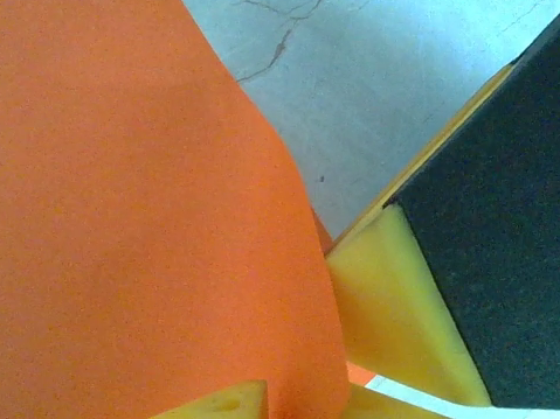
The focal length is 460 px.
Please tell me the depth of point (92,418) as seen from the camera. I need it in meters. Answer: Around 0.11 meters.
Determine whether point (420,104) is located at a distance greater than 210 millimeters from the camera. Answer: No
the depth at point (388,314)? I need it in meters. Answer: Roughly 0.08 meters.
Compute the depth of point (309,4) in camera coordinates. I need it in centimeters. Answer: It's roughly 13 centimeters from the lens.
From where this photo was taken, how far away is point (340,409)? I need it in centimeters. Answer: Roughly 7 centimeters from the viewpoint.
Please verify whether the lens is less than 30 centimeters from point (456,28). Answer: Yes
